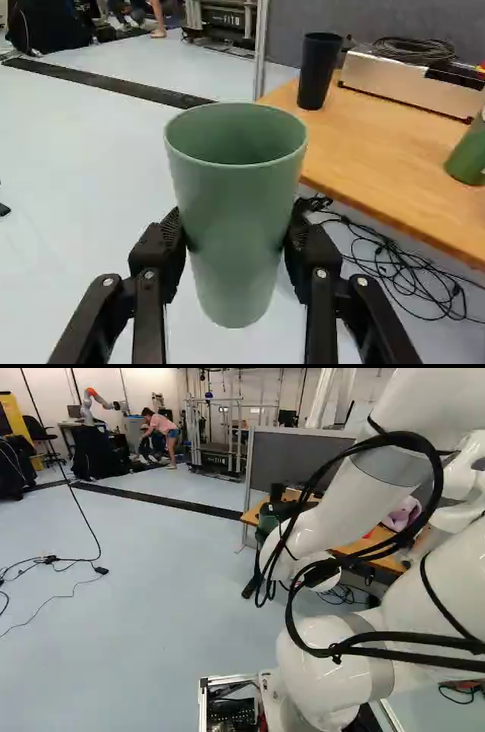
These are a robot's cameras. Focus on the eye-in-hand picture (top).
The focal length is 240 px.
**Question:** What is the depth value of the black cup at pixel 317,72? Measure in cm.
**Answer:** ~55.7 cm.

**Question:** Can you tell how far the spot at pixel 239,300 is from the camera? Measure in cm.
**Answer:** ~16.9 cm.

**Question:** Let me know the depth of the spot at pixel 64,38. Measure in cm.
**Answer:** ~319.7 cm.

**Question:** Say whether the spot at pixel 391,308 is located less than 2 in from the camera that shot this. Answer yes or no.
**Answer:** No.

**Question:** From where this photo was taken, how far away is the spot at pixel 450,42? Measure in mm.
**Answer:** ~681 mm.

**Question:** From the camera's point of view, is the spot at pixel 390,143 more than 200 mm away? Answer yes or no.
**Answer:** Yes.

